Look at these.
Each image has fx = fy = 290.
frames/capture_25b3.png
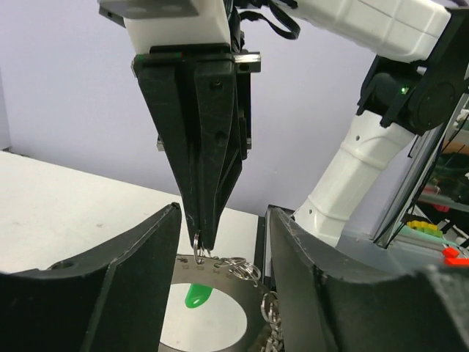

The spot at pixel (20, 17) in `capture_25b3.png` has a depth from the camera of 65.8 cm.
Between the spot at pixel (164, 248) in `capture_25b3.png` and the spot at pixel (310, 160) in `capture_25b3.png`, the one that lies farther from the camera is the spot at pixel (310, 160) in `capture_25b3.png`.
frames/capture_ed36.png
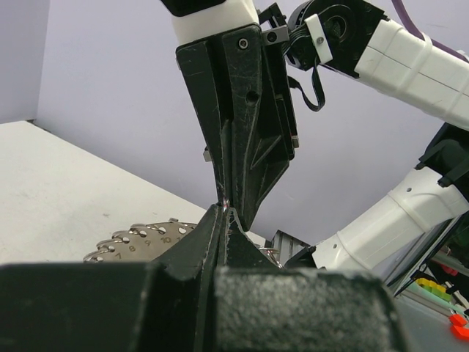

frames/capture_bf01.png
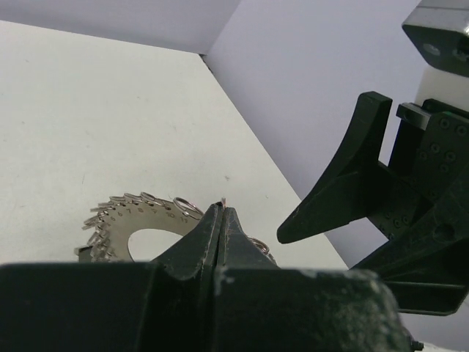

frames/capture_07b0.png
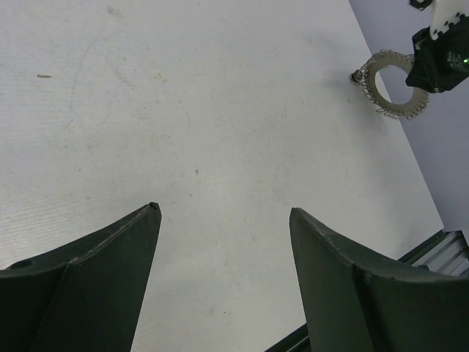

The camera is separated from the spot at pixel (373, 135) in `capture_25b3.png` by 35.4 cm.
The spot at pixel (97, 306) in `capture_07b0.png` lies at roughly 8.4 cm from the camera.
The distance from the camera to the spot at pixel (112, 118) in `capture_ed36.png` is 75.3 cm.
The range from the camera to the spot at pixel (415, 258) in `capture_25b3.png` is 70.3 cm.
